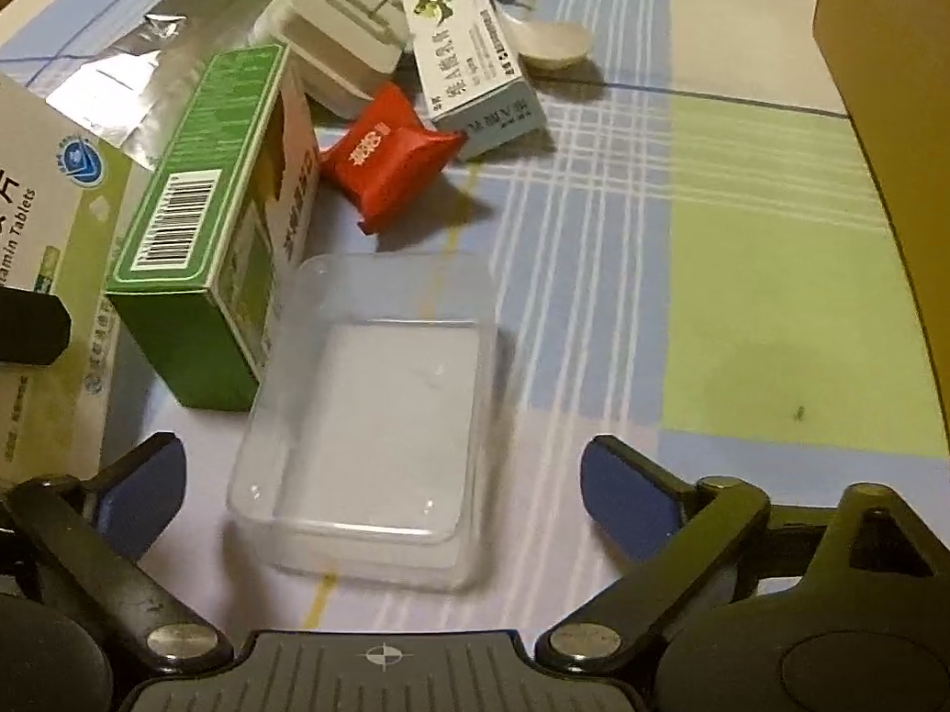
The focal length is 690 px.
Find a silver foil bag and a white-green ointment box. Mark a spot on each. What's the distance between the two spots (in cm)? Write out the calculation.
Silver foil bag: at (193, 21), depth: about 27.1 cm
White-green ointment box: at (477, 58), depth: about 25.8 cm
Offset across the image: about 12.0 cm
Depth offset = 27.1 - 25.8 = 1.3 cm
Straight-line distance = sqrt(offset across the image^2 + depth offset^2) = sqrt(12.0^2 + 1.3^2) = 12.1 cm
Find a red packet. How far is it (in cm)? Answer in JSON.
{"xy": [385, 159], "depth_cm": 23.4}
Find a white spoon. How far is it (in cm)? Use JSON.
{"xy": [555, 44], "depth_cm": 28.4}
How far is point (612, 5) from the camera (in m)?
0.339
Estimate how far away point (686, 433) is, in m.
0.176
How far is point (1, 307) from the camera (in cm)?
14.3
